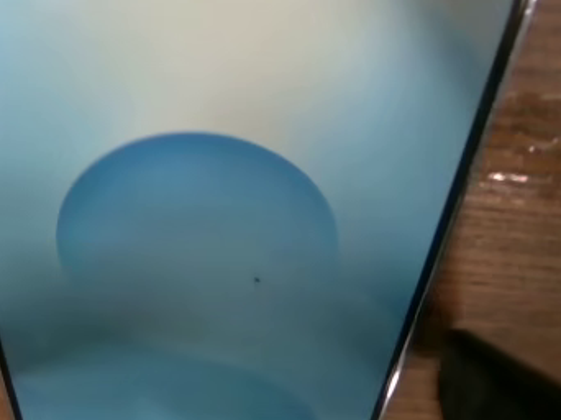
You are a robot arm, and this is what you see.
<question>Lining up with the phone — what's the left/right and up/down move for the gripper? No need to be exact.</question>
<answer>Right: 0 cm, then up: 5 cm</answer>
